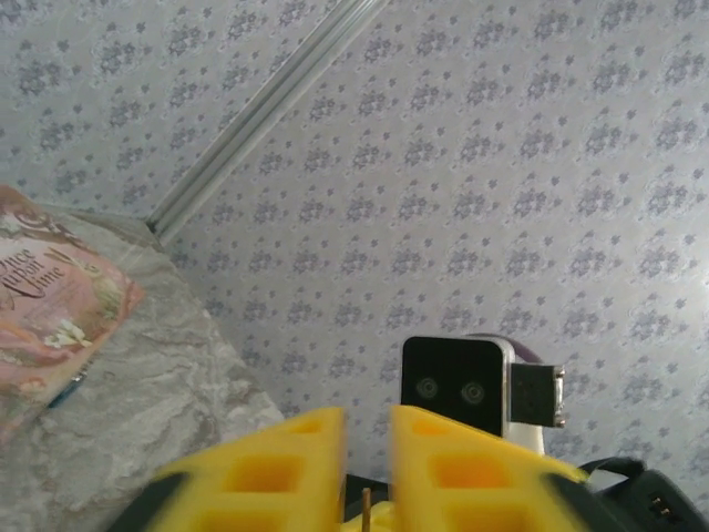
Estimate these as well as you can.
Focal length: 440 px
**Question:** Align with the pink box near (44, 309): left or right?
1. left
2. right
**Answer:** 1.

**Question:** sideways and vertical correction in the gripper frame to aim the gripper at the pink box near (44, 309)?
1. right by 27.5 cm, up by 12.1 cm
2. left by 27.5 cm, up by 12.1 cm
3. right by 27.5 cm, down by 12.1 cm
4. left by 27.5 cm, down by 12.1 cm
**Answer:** 4.

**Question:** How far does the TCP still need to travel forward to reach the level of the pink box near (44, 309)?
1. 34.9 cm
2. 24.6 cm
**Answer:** 2.

